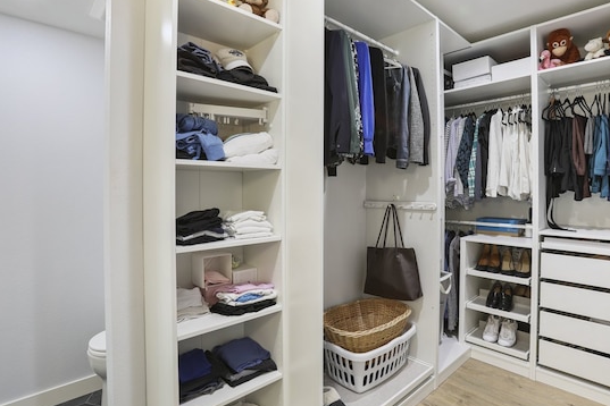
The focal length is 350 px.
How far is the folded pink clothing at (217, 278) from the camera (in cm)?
162.3
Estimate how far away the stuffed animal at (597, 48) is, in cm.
224.2
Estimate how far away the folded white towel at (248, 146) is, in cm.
152.1
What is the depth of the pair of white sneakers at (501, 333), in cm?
262.3
